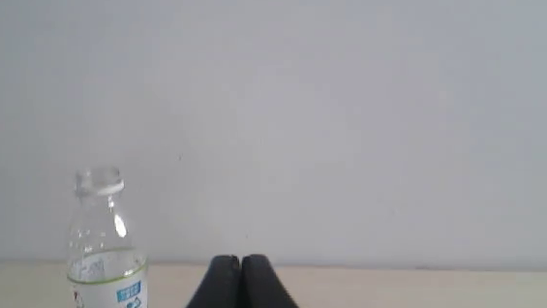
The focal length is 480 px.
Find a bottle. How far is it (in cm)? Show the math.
Location: (106, 267)
Edges: (72, 287), (146, 277)
Apparent span = √((146 − 72)² + (287 − 277)²) = 75 px
True span ≈ 6.3 cm
Depth = focal length × true span / apparent span = 480 × 6.3 / 75 = 40.3 cm
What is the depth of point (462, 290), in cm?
63.4
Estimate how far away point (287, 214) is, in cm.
71.1
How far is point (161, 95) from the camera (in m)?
0.68
